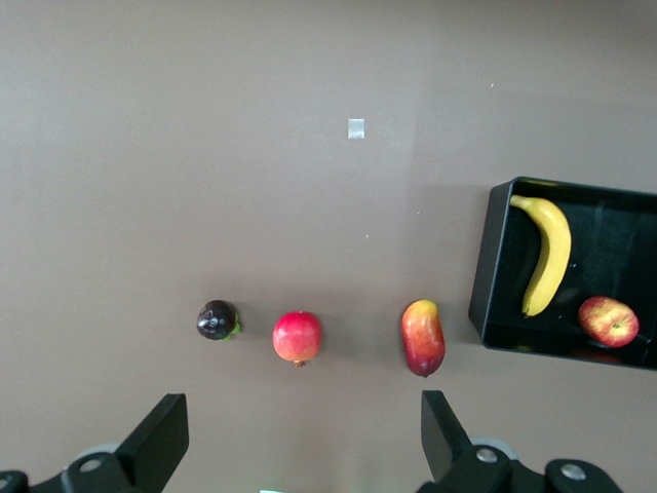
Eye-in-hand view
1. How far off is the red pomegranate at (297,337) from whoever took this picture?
0.603m
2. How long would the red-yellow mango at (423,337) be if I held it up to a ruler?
0.114m
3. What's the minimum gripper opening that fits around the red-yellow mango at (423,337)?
0.063m
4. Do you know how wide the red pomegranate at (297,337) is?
0.076m
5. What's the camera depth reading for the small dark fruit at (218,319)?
0.614m
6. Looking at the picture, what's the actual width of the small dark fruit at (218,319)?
0.067m
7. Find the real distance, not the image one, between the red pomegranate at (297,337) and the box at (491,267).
0.300m
